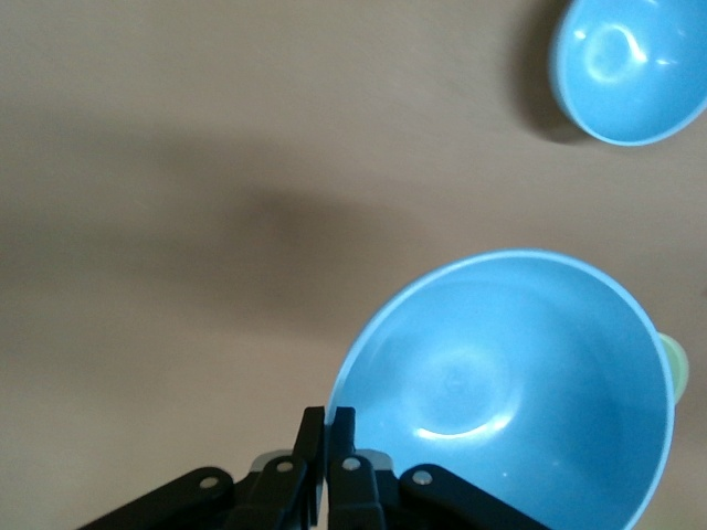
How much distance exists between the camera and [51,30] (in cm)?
32.2

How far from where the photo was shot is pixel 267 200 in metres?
0.382

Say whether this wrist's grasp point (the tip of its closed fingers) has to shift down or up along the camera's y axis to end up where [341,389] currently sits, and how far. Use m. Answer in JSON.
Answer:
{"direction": "up", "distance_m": 0.019}

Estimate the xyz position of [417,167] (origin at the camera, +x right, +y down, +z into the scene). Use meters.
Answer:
(0.054, -0.092, 0.383)

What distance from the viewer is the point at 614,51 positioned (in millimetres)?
355

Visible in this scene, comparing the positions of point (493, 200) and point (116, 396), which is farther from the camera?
point (116, 396)

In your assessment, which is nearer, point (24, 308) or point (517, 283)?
point (517, 283)

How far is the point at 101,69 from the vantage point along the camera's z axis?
0.334m

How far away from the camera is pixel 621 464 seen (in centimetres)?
15.5

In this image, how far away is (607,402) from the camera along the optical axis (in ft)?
0.533

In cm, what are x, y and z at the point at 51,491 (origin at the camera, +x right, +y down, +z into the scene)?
(-34.6, 25.2, 48.1)

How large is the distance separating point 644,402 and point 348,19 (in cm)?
32.6

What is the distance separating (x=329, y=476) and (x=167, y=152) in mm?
329

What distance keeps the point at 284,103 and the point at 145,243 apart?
178mm

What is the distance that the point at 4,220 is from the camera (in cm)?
36.9

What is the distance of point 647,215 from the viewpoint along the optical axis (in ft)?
1.374

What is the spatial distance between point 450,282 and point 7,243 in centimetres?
40.6

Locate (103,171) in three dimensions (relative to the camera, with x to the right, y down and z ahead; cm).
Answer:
(-21.6, -8.4, 36.1)

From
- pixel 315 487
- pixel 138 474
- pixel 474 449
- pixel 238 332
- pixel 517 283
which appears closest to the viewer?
pixel 315 487

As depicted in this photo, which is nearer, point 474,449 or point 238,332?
point 474,449

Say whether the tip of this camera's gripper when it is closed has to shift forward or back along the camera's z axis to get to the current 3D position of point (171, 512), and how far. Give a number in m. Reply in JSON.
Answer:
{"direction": "back", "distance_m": 0.067}

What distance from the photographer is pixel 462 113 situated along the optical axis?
14.54 inches

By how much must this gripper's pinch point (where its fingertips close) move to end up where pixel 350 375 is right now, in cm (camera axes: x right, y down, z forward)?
(0.8, -2.1, 0.4)

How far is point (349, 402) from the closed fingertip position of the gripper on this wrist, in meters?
0.013

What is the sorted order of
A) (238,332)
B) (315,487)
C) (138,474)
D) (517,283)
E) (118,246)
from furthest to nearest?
(138,474), (238,332), (118,246), (517,283), (315,487)

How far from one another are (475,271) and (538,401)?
2.55 inches

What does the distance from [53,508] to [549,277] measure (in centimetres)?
60.3
